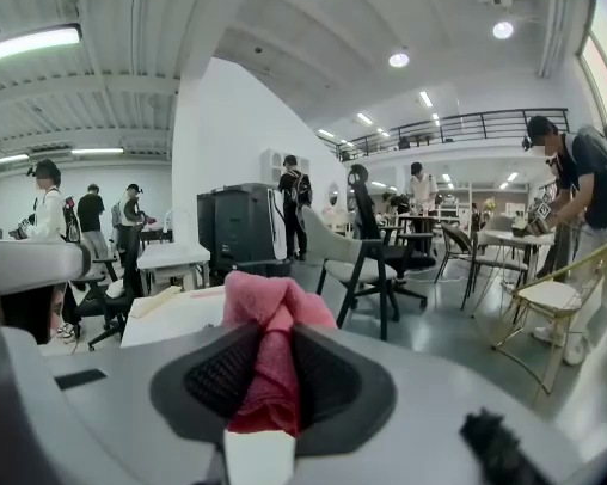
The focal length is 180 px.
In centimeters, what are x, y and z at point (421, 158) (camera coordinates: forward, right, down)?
(463.6, 355.9, -243.3)

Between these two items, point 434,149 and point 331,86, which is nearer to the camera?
point 434,149

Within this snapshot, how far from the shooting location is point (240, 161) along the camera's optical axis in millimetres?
2589

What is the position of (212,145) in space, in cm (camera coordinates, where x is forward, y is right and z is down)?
(218.0, -129.9, -141.9)

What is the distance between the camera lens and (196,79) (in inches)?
52.01

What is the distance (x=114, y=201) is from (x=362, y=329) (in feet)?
16.36

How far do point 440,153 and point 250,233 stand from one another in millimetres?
5708

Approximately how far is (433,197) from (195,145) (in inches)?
134.64

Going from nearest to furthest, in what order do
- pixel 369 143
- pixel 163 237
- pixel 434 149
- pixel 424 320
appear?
pixel 424 320 → pixel 163 237 → pixel 434 149 → pixel 369 143

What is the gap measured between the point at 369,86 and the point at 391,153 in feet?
8.26

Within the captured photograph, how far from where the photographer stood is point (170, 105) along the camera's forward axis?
1.92 metres

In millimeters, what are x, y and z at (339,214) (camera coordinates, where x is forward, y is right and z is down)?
(4243, 874, -662)

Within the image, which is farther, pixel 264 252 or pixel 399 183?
pixel 399 183

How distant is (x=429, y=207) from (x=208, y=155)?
3.38 meters

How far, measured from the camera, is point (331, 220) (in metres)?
3.96

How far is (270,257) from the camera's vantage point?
177.4cm

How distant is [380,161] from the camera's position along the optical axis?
5484 mm

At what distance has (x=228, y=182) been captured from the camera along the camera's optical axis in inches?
97.55

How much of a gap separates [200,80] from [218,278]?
7.365 ft

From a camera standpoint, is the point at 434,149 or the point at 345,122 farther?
the point at 345,122

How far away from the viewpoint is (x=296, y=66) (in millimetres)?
4534

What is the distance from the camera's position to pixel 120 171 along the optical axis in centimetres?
260.6

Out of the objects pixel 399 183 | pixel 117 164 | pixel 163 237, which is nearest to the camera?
pixel 163 237
